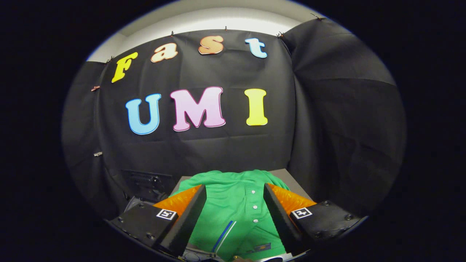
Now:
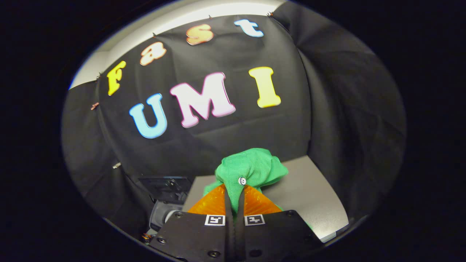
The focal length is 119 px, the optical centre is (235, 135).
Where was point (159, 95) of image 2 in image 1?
[159, 95]
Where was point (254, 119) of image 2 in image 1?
[241, 135]
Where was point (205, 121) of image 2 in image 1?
[195, 129]
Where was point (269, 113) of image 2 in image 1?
[255, 132]
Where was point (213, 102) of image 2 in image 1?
[207, 112]
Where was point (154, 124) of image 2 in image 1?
[146, 122]
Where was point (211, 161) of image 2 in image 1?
[193, 167]
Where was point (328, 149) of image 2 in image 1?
[306, 169]
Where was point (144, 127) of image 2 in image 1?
[136, 122]
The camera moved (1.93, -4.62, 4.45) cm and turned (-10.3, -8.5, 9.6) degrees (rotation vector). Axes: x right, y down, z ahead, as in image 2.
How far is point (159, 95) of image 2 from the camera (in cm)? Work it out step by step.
Match in image 1: (159, 95)
Lens distortion: too large to triangulate
Depth: about 63.1 cm
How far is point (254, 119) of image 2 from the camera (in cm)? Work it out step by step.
Match in image 1: (241, 135)
Lens distortion: small
Without the rotation = (241, 135) rotated by (10.3, 8.5, -9.6) degrees = (257, 111)
Shift in y = 111 - 119 = -8 px, too small to triangulate
Depth: about 74.9 cm
